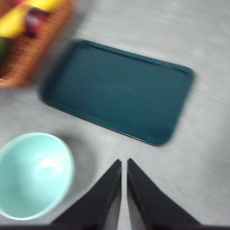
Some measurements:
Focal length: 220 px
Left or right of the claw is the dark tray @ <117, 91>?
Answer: Looks like left.
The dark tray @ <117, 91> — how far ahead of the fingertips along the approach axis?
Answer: Around 0.292 m forward.
